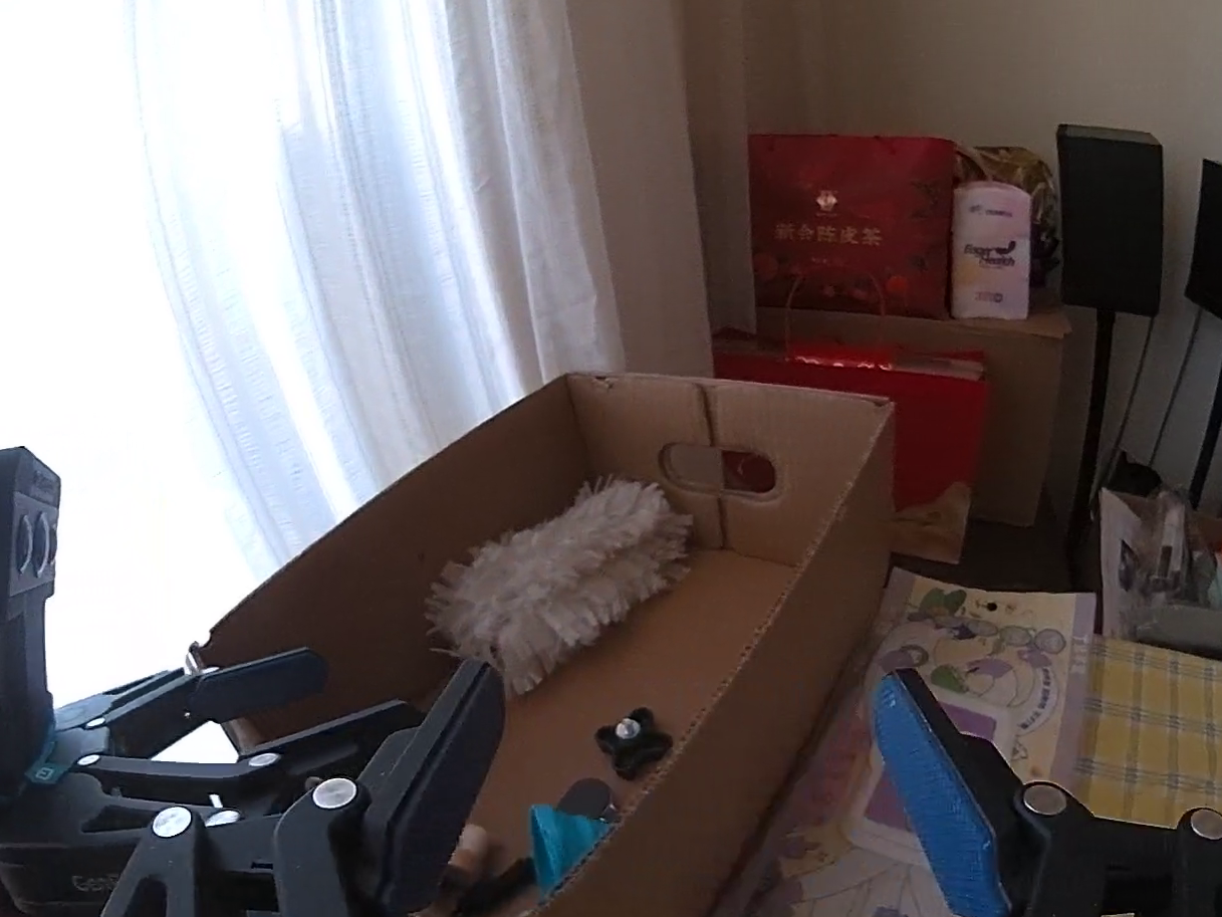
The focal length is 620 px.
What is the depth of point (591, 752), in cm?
32.6
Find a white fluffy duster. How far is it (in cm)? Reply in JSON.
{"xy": [534, 594], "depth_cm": 36.9}
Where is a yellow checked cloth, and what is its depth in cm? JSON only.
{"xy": [1182, 734], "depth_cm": 26.3}
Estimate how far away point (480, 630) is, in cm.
35.4
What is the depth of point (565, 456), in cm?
46.1
